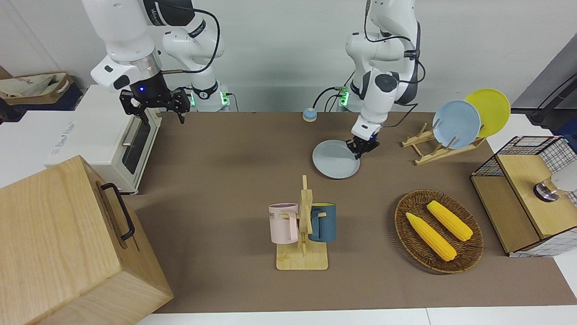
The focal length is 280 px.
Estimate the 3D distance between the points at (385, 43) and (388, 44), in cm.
1.3
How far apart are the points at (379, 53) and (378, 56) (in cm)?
1.6
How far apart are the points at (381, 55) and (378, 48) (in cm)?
3.0
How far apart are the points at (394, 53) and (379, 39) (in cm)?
8.8
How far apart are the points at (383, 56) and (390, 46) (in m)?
0.047
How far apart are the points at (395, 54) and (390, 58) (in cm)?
2.4
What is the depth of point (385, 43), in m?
1.128
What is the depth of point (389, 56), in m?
1.162
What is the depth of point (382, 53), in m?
1.159
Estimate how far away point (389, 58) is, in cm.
117.2
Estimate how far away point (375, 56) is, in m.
1.176
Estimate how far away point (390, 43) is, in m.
1.122
